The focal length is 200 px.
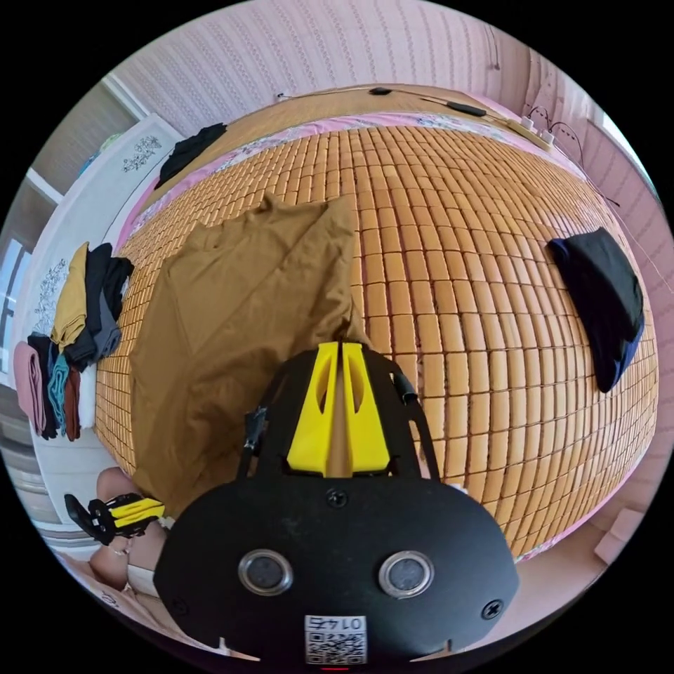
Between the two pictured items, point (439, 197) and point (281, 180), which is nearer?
point (439, 197)

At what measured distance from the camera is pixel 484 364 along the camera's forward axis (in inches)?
6.42

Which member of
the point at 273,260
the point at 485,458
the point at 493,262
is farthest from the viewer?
the point at 273,260

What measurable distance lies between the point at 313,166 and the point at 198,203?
34.3cm

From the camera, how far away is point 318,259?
0.760 feet

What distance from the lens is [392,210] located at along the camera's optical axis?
23.0cm

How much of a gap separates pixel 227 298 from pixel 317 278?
0.14 m

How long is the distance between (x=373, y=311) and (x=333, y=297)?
0.147ft

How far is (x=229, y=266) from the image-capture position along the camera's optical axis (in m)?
0.27

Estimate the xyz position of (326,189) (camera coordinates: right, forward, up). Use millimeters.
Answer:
(-18, 267, 252)

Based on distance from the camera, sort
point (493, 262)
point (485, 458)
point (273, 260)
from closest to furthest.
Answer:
point (485, 458), point (493, 262), point (273, 260)

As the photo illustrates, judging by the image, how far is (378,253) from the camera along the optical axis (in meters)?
0.22

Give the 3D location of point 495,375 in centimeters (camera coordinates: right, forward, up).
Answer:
(15.6, 15.8, -3.2)

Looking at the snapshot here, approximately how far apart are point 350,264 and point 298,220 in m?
0.13

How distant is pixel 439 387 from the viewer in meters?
0.17

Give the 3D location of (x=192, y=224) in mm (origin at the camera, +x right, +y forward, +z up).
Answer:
(-353, 348, 288)

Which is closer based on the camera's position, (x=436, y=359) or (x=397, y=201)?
(x=436, y=359)

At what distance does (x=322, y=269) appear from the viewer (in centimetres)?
22.6

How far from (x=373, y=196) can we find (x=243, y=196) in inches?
10.95

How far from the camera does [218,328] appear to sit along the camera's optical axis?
0.24 meters

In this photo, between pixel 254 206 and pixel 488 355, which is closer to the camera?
pixel 488 355

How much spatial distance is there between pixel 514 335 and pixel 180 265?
558 mm

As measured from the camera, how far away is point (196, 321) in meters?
0.26
